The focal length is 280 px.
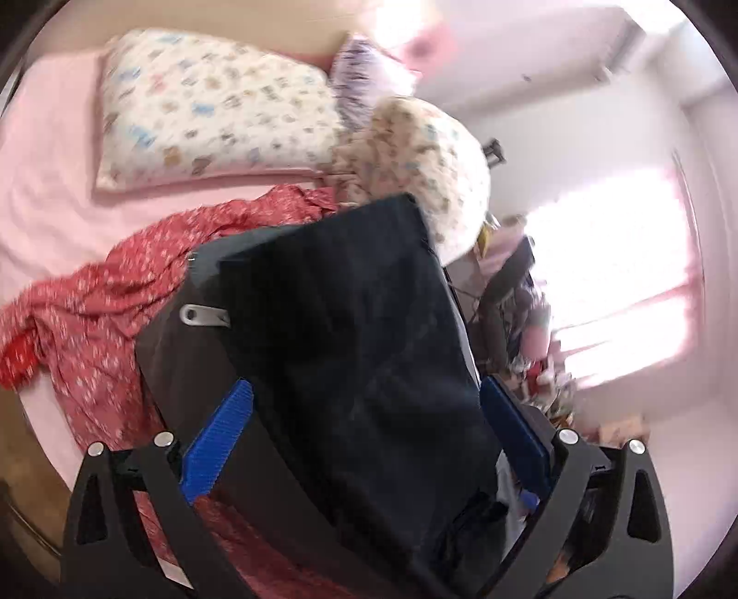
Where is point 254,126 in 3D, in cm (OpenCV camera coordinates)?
(-23.1, -35.6, 46.5)

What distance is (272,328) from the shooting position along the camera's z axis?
0.13 meters

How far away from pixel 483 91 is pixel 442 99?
34.5 cm

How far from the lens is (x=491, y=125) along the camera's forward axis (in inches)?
73.36

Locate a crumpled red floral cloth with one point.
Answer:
(92,313)

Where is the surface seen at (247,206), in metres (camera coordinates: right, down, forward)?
(-0.237, -0.187, 0.500)

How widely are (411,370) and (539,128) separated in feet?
8.13

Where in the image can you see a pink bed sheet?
(46, 184)

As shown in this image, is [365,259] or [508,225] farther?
[508,225]

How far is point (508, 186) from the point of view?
2.00 meters

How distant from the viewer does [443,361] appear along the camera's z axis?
232 mm

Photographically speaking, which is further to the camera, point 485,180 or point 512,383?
point 512,383

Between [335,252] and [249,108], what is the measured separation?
1.760ft

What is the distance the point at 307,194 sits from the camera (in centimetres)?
65.3

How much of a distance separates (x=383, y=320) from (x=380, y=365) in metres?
0.03

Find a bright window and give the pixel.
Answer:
(613, 276)

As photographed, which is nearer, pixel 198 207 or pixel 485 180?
pixel 198 207

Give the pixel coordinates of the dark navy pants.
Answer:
(360, 345)

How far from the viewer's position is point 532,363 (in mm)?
2026

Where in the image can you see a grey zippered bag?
(175, 359)

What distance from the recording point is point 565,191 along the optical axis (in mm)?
1761

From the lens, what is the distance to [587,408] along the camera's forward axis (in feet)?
7.05
